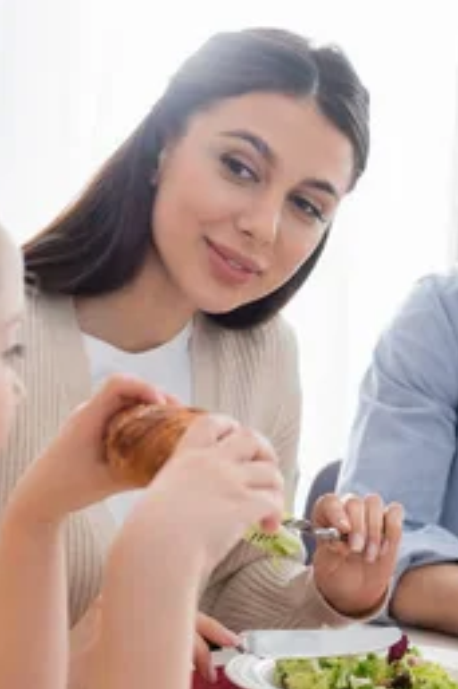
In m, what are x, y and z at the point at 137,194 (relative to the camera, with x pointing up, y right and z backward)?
(0.17, -0.10, -1.76)

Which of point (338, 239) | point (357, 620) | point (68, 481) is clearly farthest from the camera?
point (338, 239)

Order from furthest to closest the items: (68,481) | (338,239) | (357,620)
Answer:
(338,239) > (357,620) > (68,481)

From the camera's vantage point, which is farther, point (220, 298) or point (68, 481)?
point (220, 298)

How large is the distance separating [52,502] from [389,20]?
2.51 meters

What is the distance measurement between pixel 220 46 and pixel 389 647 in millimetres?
742

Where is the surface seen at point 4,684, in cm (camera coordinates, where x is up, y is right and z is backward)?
(-22, -14, -100)

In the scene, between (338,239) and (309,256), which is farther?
(338,239)

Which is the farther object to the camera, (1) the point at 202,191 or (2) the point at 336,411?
(2) the point at 336,411

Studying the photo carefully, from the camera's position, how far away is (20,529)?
1062mm

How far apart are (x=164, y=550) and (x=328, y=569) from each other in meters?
0.71

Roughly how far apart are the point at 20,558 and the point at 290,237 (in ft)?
2.51

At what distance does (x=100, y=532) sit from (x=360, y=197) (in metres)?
1.92

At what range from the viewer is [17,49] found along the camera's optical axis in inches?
136

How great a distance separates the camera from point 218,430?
3.14 ft

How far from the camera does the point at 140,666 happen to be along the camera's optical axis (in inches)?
33.7

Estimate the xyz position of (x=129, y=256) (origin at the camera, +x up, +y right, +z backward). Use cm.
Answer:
(10, -11, -175)

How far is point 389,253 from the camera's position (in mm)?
3372

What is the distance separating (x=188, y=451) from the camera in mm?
936

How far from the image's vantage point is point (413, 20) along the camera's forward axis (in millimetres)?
3379

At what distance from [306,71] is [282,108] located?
2.1 inches

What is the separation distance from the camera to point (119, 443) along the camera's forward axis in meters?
1.05

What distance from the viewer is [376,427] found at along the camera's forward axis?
203cm
